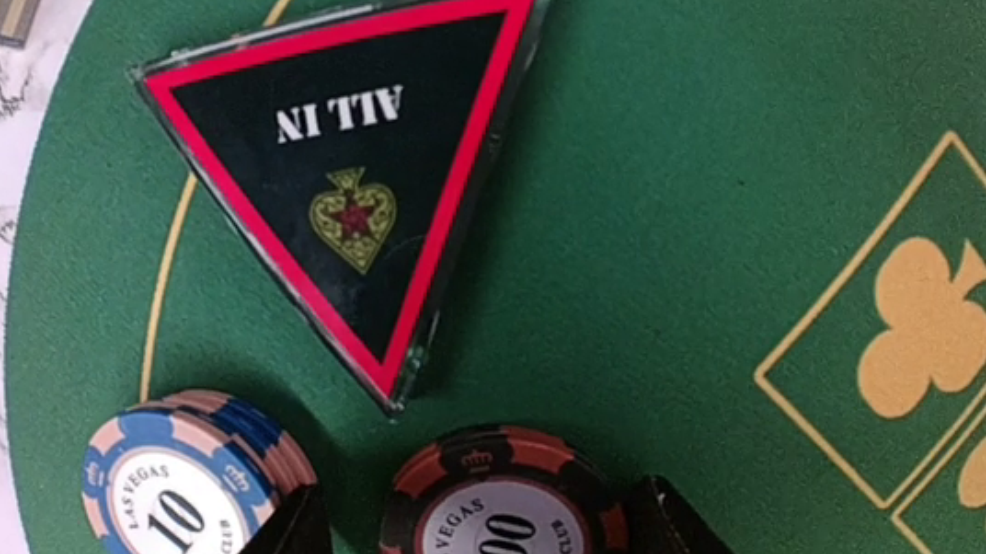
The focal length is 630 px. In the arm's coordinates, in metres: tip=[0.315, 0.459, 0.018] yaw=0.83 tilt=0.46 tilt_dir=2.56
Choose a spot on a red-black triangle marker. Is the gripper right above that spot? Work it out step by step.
Red-black triangle marker: pixel (339, 131)
Going straight down, the gripper lands at: (482, 517)
Gap right in the picture ≈ -0.018 m
Gap up in the picture ≈ 0.061 m
Picture right, in the arm's axes = (cos(yaw), sin(yaw)) = (cos(0.83), sin(0.83)) = (0.675, 0.738)
Picture up, in the arm's axes = (-sin(yaw), cos(yaw)) = (-0.738, 0.675)
Move = gap right · picture right + gap up · picture up = -0.018 · (0.675, 0.738) + 0.061 · (-0.738, 0.675) = (-0.057, 0.028) m
Goal = tip + move = (0.315, 0.459) + (-0.057, 0.028) = (0.258, 0.487) m
Length of the move = √((-0.057)² + 0.028²) = 0.064 m
Lined up (within 0.02 m)? 0.064 ≥ 0.02, so no
